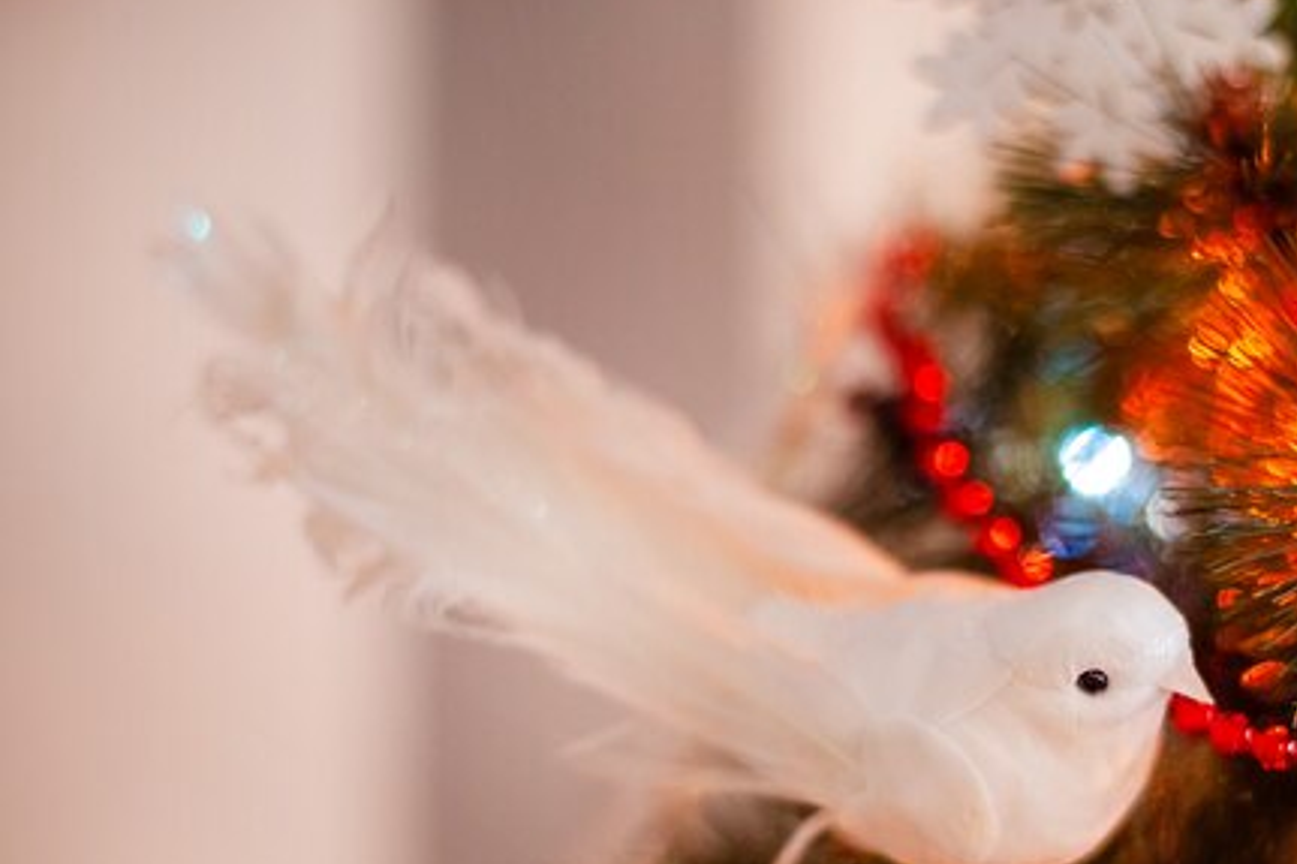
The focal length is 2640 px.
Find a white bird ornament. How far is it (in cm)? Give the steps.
Location: (690, 579)
Edge pixels: (176, 254), (1132, 805)
Size in the image = sqrt((1132 - 176)^2 + (805 - 254)^2) = 1103 px
Physical size ≈ 15.0 cm
Distance = focal length * physical size / size in the image = 2640 * 15.0 / 1103 = 35.9 cm
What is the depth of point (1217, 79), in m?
0.382
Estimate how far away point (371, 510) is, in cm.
35.6
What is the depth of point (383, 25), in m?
0.482
